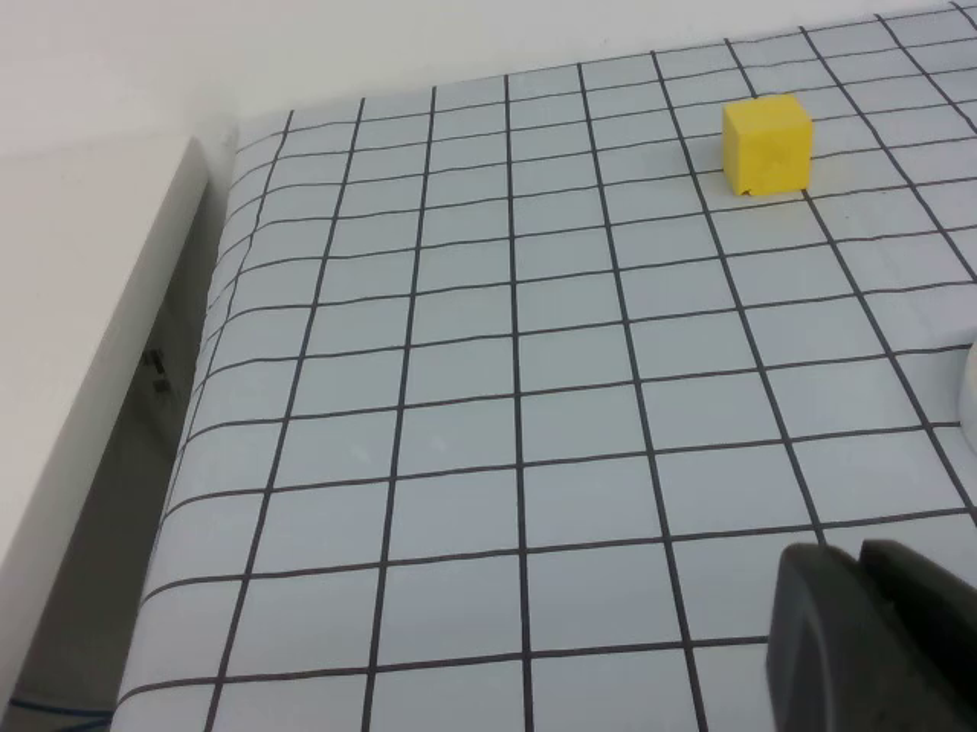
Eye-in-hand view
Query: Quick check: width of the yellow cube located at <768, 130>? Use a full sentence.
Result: A gripper closing on the yellow cube located at <768, 130> needs an opening of about 1.7 inches.
